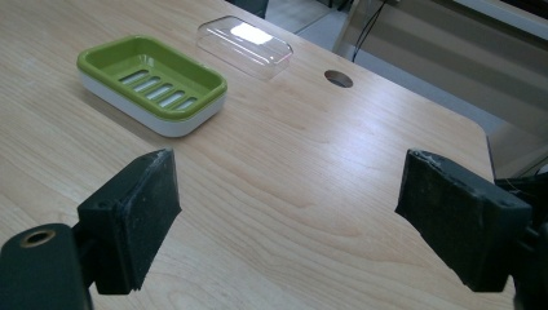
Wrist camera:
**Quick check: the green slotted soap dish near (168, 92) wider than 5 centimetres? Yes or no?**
Yes

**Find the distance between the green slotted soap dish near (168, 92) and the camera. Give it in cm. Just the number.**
30.3

